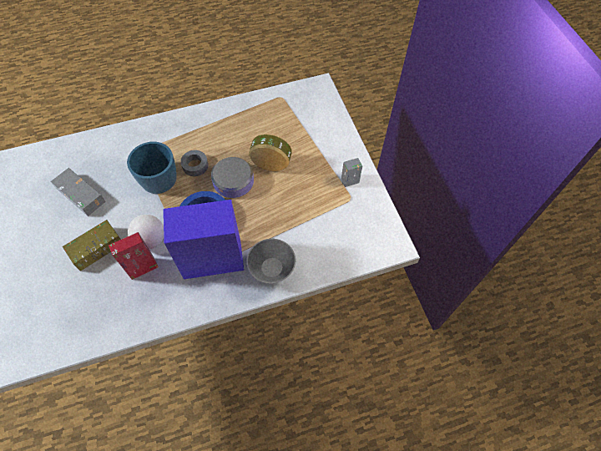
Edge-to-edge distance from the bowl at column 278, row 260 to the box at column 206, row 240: 0.008 m
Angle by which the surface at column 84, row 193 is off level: 0°
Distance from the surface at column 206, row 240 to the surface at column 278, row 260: 0.180 m
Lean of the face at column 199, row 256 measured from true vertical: 0°
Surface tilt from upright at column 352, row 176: 0°
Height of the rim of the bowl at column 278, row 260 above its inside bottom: 0.032 m
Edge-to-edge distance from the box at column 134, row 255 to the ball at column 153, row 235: 0.008 m
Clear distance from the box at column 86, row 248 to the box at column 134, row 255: 0.054 m
